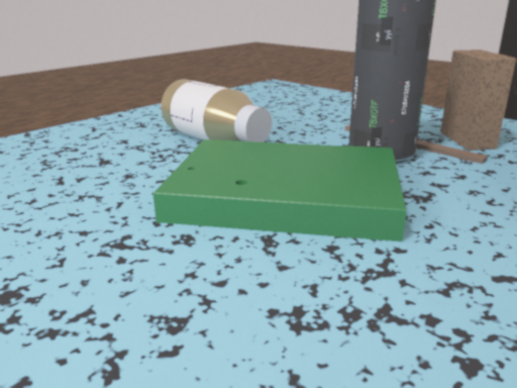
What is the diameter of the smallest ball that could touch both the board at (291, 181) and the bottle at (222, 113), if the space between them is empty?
0.5 in

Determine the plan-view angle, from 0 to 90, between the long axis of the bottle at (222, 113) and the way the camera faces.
44 deg

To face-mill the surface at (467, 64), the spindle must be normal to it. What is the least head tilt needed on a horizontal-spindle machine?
0 deg

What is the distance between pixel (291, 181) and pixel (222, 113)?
4.6 in

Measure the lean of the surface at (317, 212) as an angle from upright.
0 deg

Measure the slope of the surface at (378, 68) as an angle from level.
90 deg

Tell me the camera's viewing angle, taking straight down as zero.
65 deg

